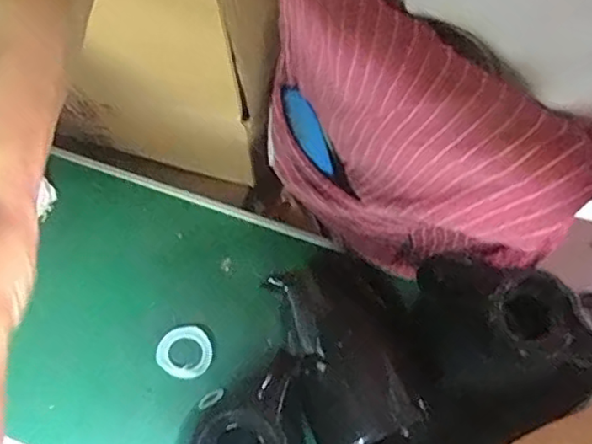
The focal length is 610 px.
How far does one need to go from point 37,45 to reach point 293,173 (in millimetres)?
302

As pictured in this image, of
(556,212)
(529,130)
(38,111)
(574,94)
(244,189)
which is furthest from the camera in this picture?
(244,189)

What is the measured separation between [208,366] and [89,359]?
0.13 metres

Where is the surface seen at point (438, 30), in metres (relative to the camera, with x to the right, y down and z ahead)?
(0.063, -0.085, 0.272)

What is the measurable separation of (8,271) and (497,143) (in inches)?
9.49

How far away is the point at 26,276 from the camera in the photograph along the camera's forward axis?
292 mm

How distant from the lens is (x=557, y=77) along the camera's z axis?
0.805 feet

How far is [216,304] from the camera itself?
70.1 centimetres

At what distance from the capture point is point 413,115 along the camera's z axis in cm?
33.9

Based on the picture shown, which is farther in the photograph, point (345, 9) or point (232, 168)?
point (232, 168)

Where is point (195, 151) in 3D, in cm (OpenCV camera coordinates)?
(-12.2, -8.6, 73.2)

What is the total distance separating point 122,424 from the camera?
2.143 feet

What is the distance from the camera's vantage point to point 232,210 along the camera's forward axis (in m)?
0.74

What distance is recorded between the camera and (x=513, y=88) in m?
0.26

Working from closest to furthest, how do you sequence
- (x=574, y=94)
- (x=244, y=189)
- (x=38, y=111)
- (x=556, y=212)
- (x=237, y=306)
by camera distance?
(x=574, y=94)
(x=556, y=212)
(x=38, y=111)
(x=237, y=306)
(x=244, y=189)

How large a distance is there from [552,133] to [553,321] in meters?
0.32

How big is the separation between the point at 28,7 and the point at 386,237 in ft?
1.26

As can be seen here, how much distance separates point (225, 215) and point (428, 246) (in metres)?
0.27

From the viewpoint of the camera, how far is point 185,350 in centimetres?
67.8

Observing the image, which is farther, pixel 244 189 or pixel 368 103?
pixel 244 189

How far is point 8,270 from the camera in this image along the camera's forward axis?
0.28 metres

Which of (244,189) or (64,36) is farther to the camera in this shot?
(244,189)

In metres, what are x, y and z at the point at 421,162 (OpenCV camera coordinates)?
(0.074, -0.035, 0.364)
